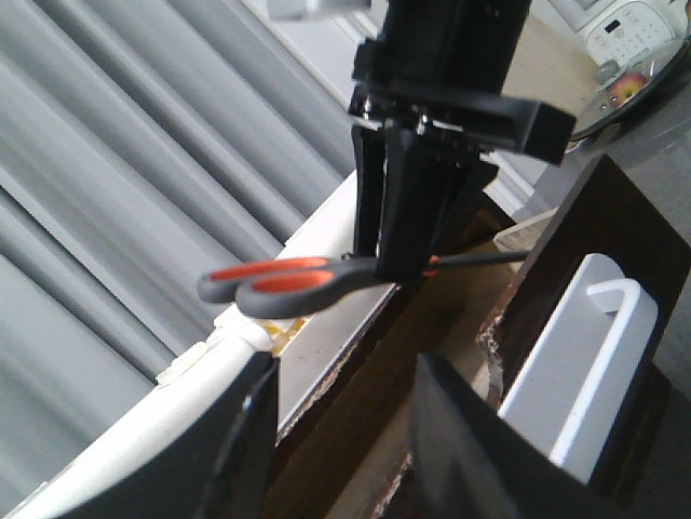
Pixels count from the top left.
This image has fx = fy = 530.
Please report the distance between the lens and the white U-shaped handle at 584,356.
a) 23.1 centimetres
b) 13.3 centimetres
a
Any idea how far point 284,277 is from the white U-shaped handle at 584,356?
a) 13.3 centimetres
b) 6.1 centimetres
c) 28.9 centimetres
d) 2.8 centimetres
a
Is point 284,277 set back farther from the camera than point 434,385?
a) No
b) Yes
b
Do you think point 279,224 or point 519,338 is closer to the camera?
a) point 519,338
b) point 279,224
a
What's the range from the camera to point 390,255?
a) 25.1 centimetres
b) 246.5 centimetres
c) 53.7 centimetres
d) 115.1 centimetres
a
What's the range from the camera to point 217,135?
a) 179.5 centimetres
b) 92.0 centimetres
b
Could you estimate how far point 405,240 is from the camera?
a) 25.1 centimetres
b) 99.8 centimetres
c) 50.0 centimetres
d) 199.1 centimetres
a
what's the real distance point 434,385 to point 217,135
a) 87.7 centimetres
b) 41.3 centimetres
a
